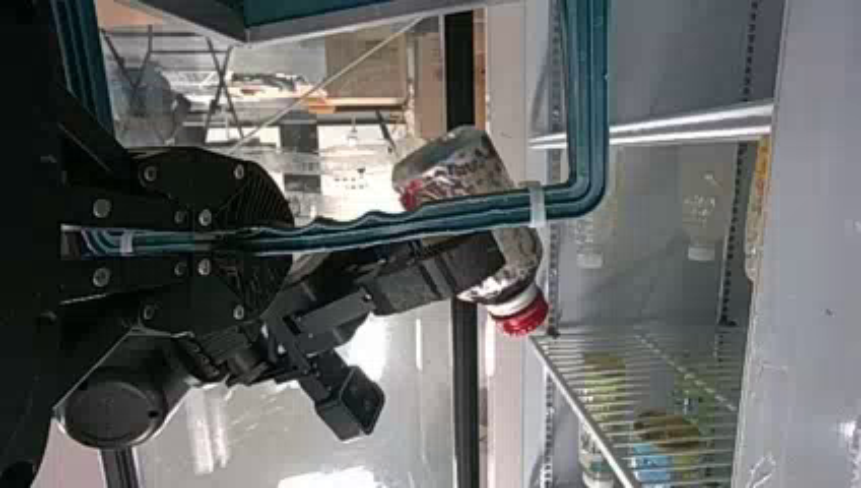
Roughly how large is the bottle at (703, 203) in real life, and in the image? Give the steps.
Real span ~ 12.3 cm
Endpoints: (702, 164), (706, 260)
Span in pixels = sqrt((706 - 702)**2 + (260 - 164)**2) = 96 px
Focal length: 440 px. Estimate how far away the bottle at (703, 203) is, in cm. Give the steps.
Depth = focal length * real span / span in pixels = 440 * 12.3 / 96 = 56.4 cm
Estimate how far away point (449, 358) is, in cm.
70.1
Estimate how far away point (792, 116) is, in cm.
14.1
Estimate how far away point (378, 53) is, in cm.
62.1
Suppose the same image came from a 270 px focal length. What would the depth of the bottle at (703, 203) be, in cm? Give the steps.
Depth = focal length * real span / span in pixels = 270 * 12.3 / 96 = 34.6 cm
